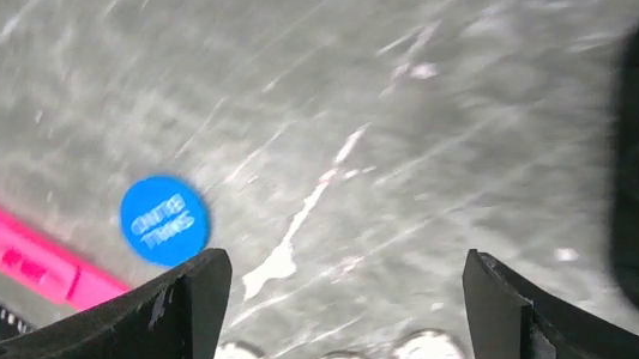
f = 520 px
Along the tool axis, the blue button sits beyond the tool tip by 3.5 inches.
With respect to the fingers, the blue button is located on the left.
